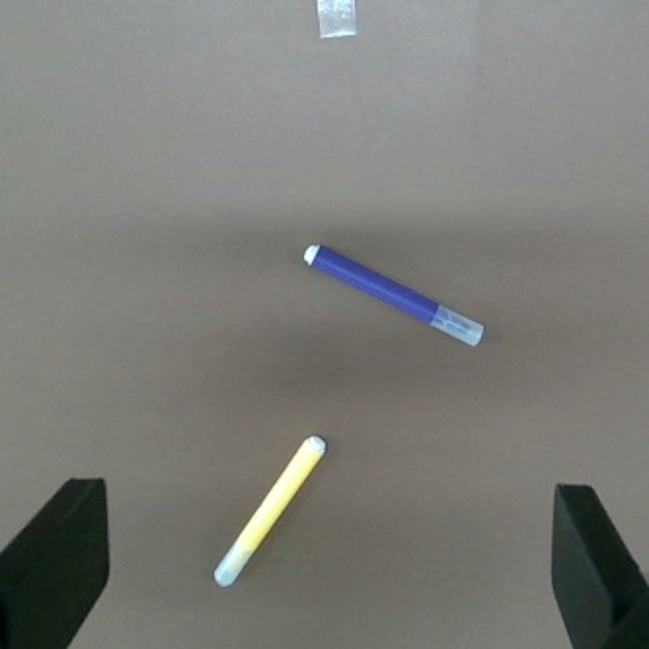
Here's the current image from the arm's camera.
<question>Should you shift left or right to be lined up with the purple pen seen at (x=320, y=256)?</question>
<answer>Left.</answer>
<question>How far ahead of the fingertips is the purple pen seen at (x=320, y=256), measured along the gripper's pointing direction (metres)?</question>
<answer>0.350 metres.</answer>
